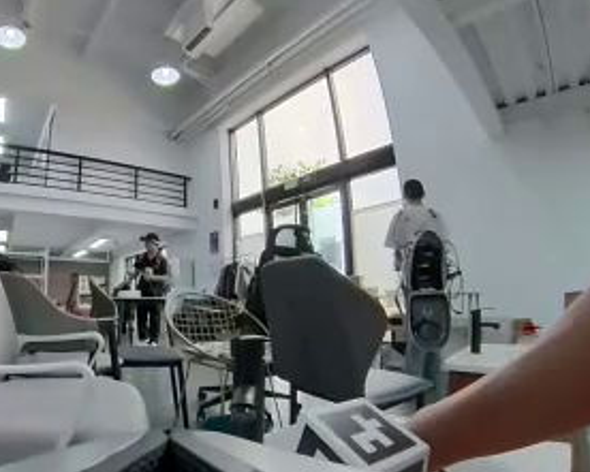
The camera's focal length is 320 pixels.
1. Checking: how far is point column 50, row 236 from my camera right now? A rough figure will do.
5.0 m
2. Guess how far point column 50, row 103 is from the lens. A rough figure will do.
4.5 m
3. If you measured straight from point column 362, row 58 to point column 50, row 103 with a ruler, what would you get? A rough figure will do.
5.3 m
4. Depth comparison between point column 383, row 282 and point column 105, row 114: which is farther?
point column 105, row 114
